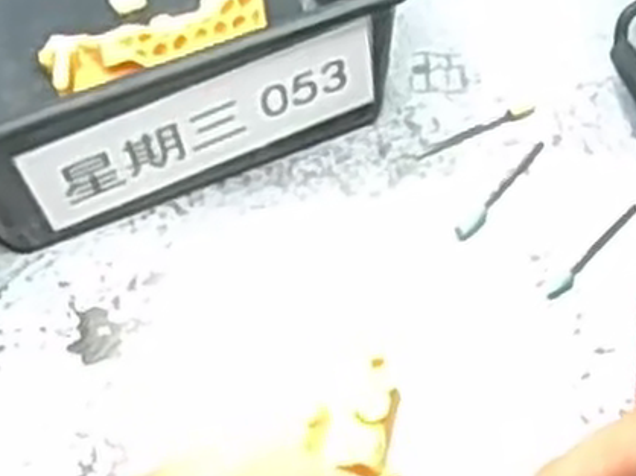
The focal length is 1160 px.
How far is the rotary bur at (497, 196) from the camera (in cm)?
39.0
